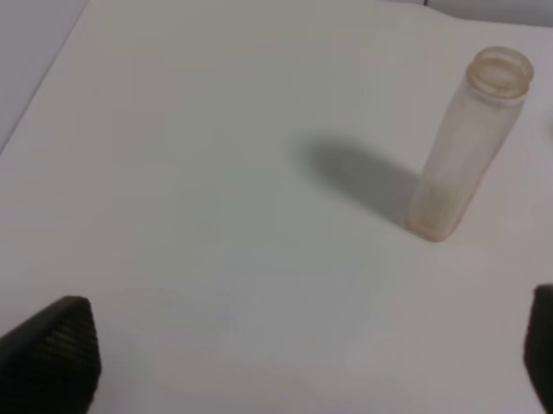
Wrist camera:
Operator: quick q: point <197, 14> farther from cam than point <260, 282>? Write 1 for yes and 0 for no.
Robot: 1
Operator: Could you estimate how far the bottle near <467, 147> is from the camera?
Robot: 31.9 centimetres or so.
Operator: Distance from camera: which is greater, point <378, 199> or point <482, 362>?
Robot: Farther: point <378, 199>
Operator: camera to point <454, 219> distance pls
Robot: Its depth is about 36.6 centimetres.
Operator: What is the distance between the camera and point <365, 380>?
Robot: Its depth is about 30.5 centimetres.
Operator: Find the distance between point <298, 344> and the camera.
Robot: Maybe 31.8 centimetres.
Operator: Please estimate how far the bottle near <467, 147> lies from point <197, 14>.
Robot: 35.1 centimetres
